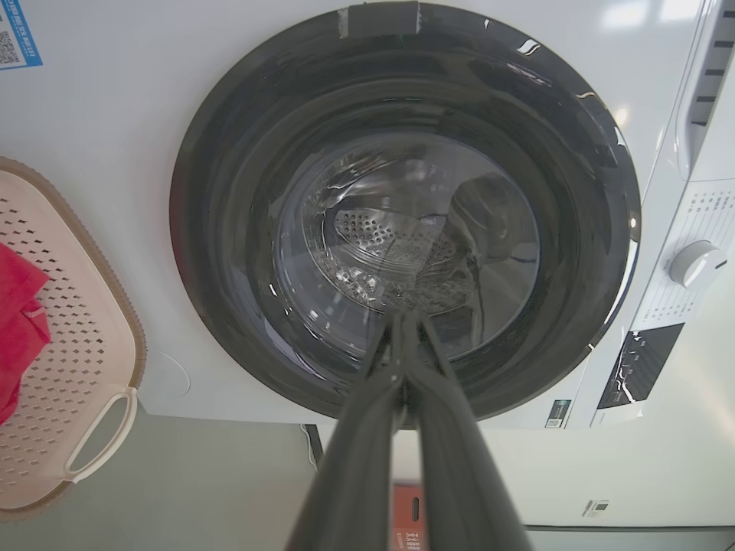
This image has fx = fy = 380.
the dial at 694,262 z-depth (centimeters) ... 41.9
lens-to-surface at 285,467 distance (centimeters) ... 147.0
farther from camera (the surface at 416,213 vs the surface at 152,302) ... surface at 152,302
